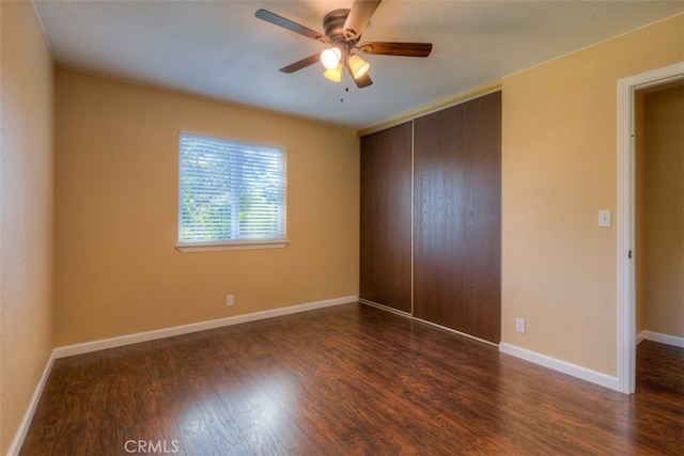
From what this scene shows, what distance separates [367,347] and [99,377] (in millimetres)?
2152

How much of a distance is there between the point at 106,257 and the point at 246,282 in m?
1.38

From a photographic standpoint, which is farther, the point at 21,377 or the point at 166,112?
the point at 166,112

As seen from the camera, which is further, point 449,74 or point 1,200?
point 449,74

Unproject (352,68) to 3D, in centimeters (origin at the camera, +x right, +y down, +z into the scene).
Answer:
(7, -105, 210)

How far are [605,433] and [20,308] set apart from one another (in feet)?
10.9

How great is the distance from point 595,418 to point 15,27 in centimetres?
388

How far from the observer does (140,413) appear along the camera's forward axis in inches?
76.9

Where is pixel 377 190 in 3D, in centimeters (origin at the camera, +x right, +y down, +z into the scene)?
(50, -52, 443)

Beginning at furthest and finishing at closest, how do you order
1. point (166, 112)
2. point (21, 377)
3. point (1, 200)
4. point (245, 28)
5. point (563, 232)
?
point (166, 112)
point (563, 232)
point (245, 28)
point (21, 377)
point (1, 200)

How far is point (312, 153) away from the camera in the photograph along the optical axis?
4.27 metres

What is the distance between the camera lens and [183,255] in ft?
10.9

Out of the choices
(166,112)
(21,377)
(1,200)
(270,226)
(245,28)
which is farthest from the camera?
(270,226)

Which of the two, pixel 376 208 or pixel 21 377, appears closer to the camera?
pixel 21 377

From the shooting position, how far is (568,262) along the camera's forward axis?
2490mm

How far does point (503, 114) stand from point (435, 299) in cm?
203

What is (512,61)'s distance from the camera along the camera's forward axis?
259 cm

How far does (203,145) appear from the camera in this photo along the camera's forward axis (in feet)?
11.3

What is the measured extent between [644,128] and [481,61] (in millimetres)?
2075

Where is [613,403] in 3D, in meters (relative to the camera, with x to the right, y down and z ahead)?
(1.78, 1.15, 2.07)

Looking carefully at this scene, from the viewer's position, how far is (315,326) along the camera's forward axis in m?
3.58

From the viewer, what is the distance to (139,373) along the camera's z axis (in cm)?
246

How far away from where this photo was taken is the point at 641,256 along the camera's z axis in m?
3.25
